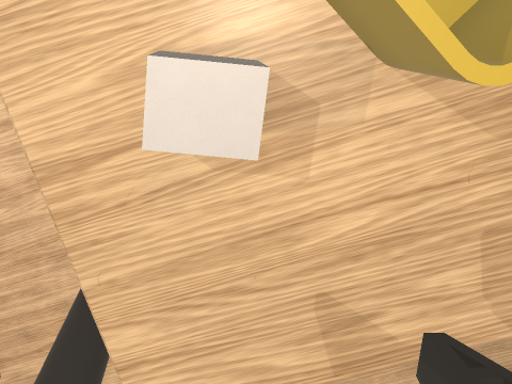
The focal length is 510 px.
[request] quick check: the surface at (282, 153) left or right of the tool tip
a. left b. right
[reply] b.
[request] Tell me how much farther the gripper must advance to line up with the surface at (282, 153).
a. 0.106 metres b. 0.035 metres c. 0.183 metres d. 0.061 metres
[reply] c.
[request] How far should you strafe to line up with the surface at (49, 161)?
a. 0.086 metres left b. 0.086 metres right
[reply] a.
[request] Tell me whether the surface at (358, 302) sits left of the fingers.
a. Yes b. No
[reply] b.
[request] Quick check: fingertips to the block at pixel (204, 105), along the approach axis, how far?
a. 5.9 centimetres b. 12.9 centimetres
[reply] b.
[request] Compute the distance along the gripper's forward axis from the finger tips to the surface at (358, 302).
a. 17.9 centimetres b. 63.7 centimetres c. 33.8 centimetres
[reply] a.
